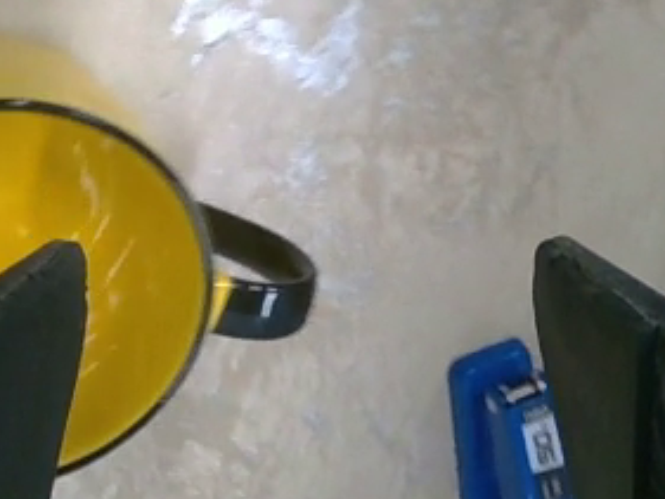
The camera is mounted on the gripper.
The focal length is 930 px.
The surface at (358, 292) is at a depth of 33 centimeters.
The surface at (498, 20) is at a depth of 30 centimeters.
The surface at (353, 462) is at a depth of 35 centimeters.
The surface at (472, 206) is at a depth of 33 centimeters.
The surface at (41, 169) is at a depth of 26 centimeters.
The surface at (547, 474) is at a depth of 34 centimeters.
